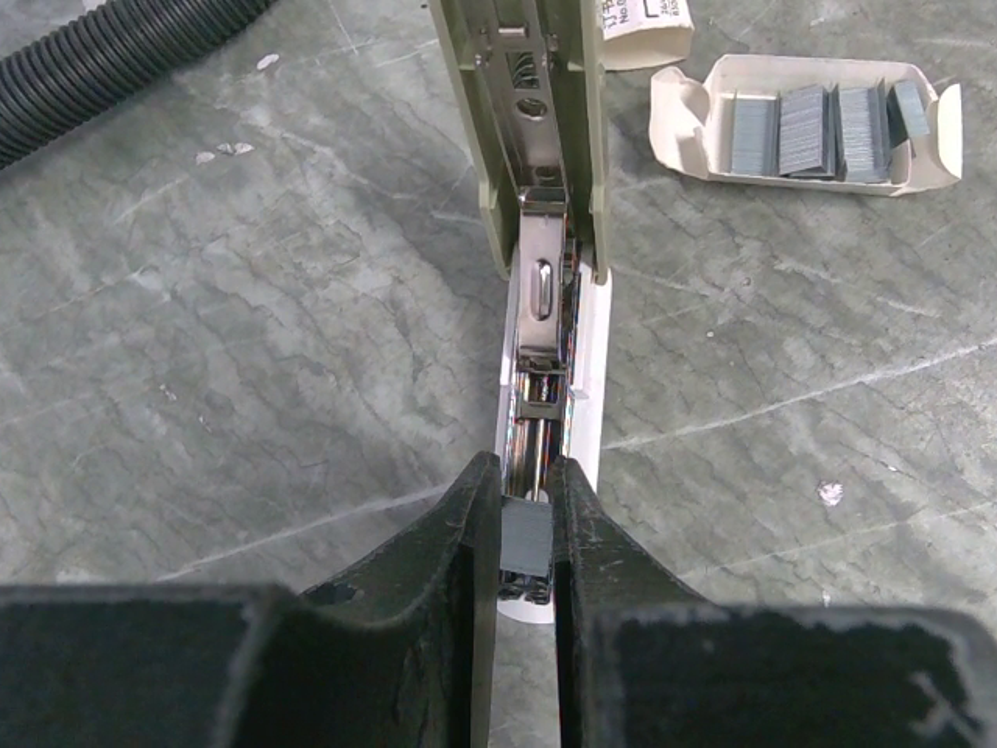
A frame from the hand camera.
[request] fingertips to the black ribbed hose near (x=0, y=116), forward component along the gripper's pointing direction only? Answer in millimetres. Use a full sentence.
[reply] Along where the gripper points, the separation between its tips and the black ribbed hose near (x=0, y=116) is 114 mm.
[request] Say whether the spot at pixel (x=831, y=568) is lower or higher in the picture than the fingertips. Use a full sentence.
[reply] The spot at pixel (x=831, y=568) is lower in the picture.
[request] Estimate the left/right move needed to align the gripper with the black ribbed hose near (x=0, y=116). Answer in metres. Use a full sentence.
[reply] Measured left/right from the fingertips, the black ribbed hose near (x=0, y=116) sits 0.172 m to the left.
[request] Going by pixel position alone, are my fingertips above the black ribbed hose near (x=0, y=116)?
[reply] No.
